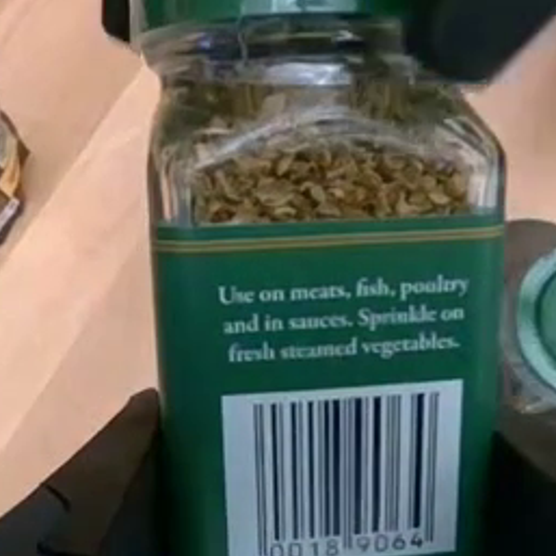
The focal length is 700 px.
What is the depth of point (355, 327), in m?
0.081
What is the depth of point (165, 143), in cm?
8.2
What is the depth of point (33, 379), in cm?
29.7
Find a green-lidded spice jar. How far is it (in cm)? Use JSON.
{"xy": [325, 282], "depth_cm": 8.0}
